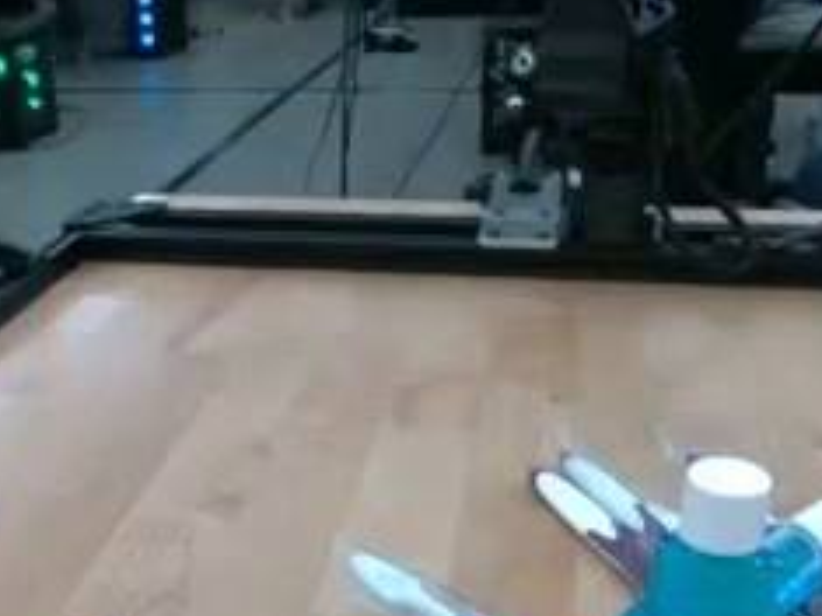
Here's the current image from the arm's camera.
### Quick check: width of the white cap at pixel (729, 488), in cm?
2.3

